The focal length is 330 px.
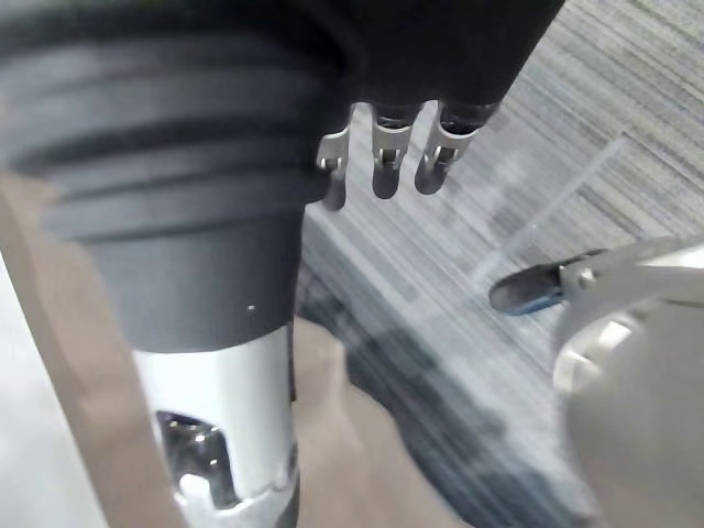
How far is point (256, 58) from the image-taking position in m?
0.043

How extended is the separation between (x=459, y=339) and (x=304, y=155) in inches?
23.77

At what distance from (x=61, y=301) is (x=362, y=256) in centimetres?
50.0

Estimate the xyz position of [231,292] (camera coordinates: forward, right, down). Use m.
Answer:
(0.051, -0.017, 0.003)

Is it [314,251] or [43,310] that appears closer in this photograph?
[43,310]

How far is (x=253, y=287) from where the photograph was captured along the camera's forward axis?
0.172ft

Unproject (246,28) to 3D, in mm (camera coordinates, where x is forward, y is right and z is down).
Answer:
(41, -12, -30)

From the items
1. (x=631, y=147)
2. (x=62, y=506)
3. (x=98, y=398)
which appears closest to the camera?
(x=62, y=506)

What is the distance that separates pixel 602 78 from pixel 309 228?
549 millimetres

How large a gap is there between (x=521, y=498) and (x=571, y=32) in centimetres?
77.6

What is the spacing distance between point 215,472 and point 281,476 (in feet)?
0.041

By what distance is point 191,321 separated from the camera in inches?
1.96

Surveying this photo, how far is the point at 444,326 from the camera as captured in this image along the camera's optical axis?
0.610 meters

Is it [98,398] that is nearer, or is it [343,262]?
[98,398]

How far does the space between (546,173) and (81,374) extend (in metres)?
0.639

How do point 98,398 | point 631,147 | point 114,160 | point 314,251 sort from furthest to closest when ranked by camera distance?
point 314,251 > point 631,147 > point 98,398 > point 114,160

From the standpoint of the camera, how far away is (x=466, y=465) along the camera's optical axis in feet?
1.965

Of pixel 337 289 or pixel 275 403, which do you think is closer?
pixel 275 403

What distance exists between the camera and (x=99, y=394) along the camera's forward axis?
0.651 ft

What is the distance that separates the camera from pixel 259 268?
2.06 inches

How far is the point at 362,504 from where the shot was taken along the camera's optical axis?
296 mm

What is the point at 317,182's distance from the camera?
5.6 centimetres

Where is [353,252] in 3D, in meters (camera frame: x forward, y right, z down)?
(0.670, 0.021, -0.045)
